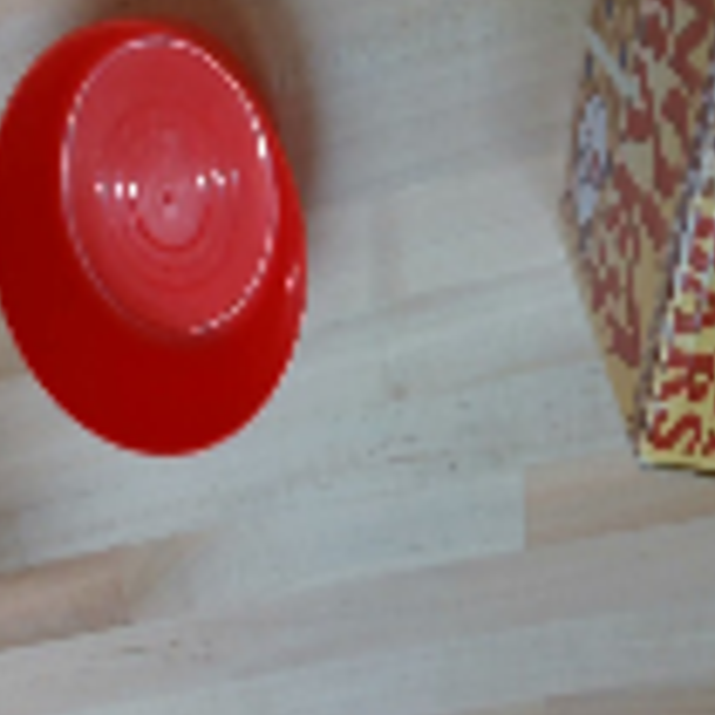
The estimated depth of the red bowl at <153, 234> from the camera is 36.1cm.
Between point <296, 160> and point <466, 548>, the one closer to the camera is point <296, 160>.
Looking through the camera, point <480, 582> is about 42.6cm away.
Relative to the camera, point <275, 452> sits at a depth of 40.0cm.
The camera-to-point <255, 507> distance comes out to 41.1cm.
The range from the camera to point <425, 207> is 35.9cm.
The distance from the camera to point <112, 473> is 40.4cm.
